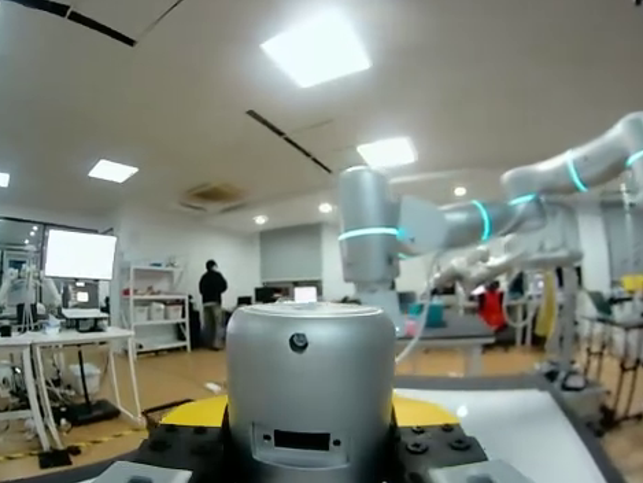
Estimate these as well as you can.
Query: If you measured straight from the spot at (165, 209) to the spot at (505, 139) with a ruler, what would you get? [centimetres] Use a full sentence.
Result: The segment joining the spot at (165, 209) and the spot at (505, 139) has a length of 542 centimetres.
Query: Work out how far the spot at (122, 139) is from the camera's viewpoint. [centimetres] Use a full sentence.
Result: The distance from the camera to the spot at (122, 139) is 247 centimetres.
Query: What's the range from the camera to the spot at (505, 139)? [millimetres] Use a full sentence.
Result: The z-distance from the camera to the spot at (505, 139) is 2728 millimetres.
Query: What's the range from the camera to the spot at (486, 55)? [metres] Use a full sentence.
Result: Measured from the camera, the spot at (486, 55) is 1.61 metres away.
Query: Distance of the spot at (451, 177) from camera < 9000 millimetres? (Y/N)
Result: Y
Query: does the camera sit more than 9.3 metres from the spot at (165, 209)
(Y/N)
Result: N
